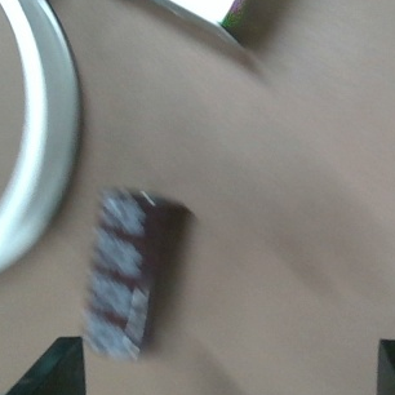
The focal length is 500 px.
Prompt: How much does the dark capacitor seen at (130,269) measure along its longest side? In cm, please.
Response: 6.5

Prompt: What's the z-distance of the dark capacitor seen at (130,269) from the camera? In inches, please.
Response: 7.5

